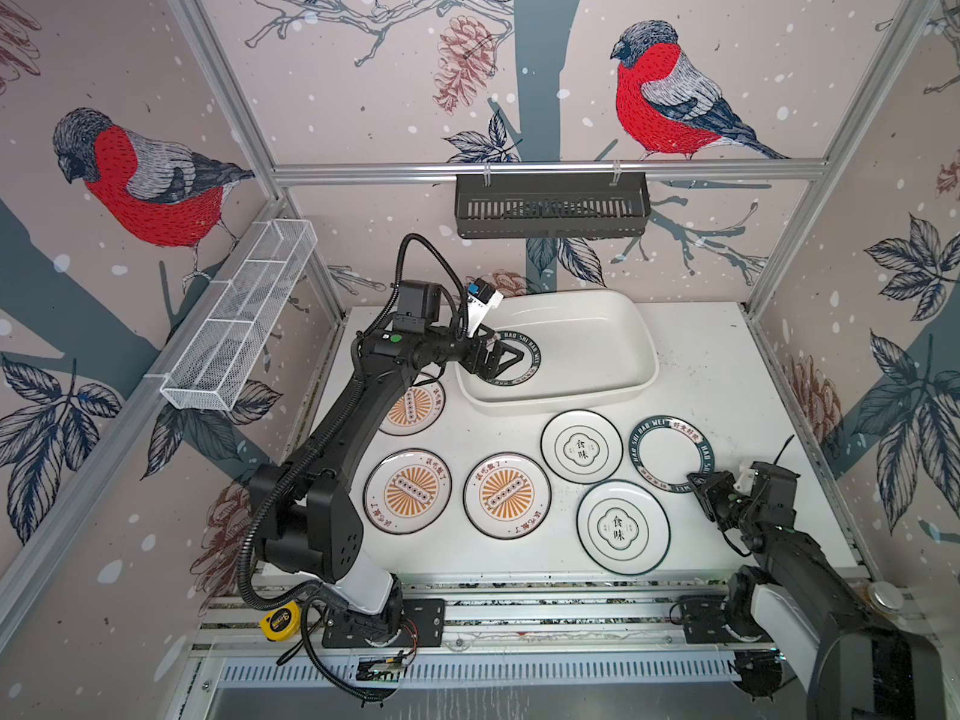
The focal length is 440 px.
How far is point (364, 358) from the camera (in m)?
0.571
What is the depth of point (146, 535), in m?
0.657
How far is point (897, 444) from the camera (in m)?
0.780
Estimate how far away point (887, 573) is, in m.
0.828
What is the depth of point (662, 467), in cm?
93.0
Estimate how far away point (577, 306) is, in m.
1.182
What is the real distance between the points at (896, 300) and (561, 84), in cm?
72.7
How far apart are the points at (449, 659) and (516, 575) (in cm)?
17.1
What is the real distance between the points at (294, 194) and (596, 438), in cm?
88.9
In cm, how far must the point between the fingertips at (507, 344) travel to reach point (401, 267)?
24.7
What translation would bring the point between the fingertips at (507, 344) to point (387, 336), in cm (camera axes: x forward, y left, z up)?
-20.1, 15.9, 0.9
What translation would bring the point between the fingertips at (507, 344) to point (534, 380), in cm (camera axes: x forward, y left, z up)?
25.7, -5.5, -8.8
